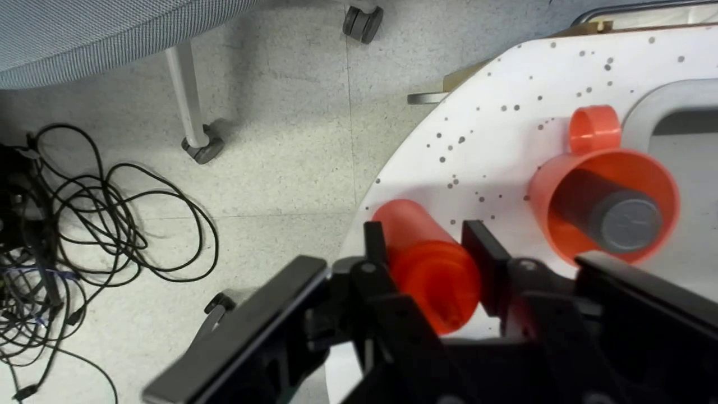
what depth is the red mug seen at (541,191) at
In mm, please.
Approximately 192 mm.
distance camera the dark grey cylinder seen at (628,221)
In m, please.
0.16 m or so.
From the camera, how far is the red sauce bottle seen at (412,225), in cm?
It's roughly 17 cm from the lens.
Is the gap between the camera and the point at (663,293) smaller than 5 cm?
no
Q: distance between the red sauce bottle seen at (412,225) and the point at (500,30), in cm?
They're about 67 cm apart.
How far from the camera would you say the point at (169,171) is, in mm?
The point at (169,171) sits about 826 mm away.
